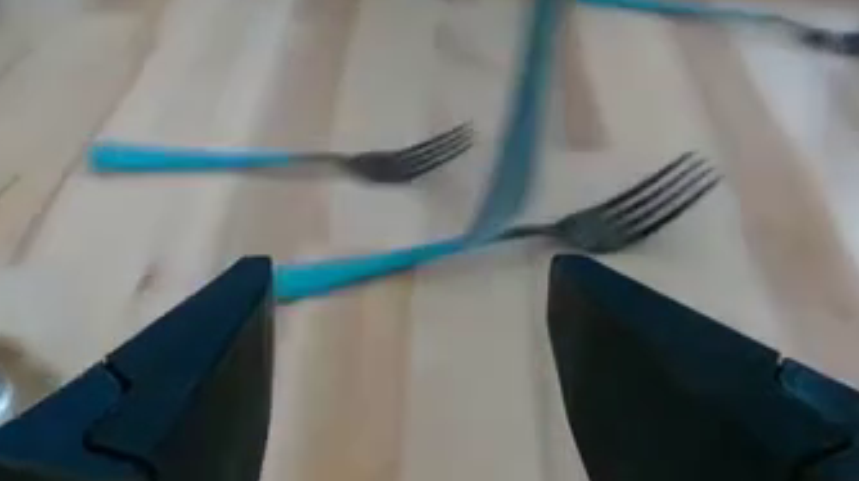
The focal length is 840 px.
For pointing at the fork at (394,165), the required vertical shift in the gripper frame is down.
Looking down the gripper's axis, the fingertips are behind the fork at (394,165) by 25.9 cm.
